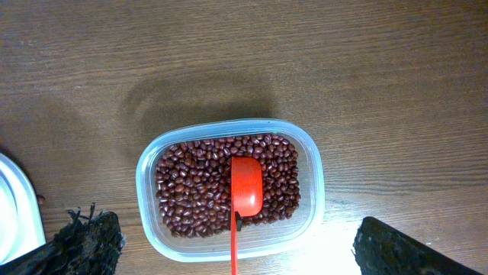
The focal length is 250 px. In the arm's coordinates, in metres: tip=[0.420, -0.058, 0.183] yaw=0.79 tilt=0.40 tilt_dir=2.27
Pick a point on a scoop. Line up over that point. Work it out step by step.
Scoop: pixel (246, 179)
Going straight down, the gripper lands at: (236, 172)
Gap right in the image ≈ 0.008 m
Gap up in the image ≈ -0.007 m
Image right, in the arm's axes = (cos(yaw), sin(yaw)) = (cos(0.79), sin(0.79)) = (0.704, 0.710)
Image up, in the arm's axes = (-sin(yaw), cos(yaw)) = (-0.710, 0.704)
Move = gap right * image right + gap up * image up = 0.008 * (0.704, 0.710) + (-0.007) * (-0.710, 0.704) = (0.011, 0.001) m
Target = tip + move = (0.420, -0.058) + (0.011, 0.001) = (0.431, -0.057) m
Distance to move = sqrt(0.011^2 + 0.001^2) = 0.011 m
Lined up to begin with (within 0.02 m)? 0.011 < 0.02, so yes
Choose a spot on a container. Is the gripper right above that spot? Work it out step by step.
Container: pixel (264, 239)
Going straight down, the gripper lands at: (236, 172)
Gap right in the image ≈ 0.026 m
Gap up in the image ≈ -0.063 m
Image right, in the arm's axes = (cos(yaw), sin(yaw)) = (cos(0.79), sin(0.79)) = (0.704, 0.710)
Image up, in the arm's axes = (-sin(yaw), cos(yaw)) = (-0.710, 0.704)
Move = gap right * image right + gap up * image up = 0.026 * (0.704, 0.710) + (-0.063) * (-0.710, 0.704) = (0.063, -0.026) m
Target = tip + move = (0.420, -0.058) + (0.063, -0.026) = (0.483, -0.084) m
Distance to move = sqrt(0.063^2 + (-0.026)^2) = 0.068 m
Lined up (within 0.02 m)? 0.068 >= 0.02, so no
